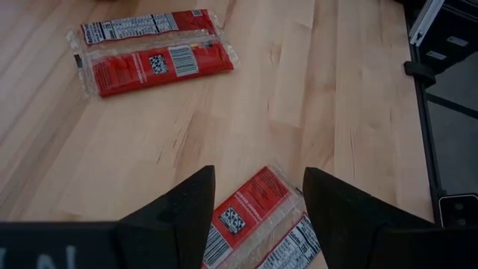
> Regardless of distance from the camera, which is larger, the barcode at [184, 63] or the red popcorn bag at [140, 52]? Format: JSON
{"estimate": "red popcorn bag"}
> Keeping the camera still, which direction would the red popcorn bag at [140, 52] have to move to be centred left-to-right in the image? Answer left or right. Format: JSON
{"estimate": "right"}
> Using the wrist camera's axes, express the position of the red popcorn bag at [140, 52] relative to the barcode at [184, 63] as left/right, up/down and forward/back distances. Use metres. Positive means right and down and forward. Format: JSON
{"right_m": -0.050, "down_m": -0.010, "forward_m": -0.011}
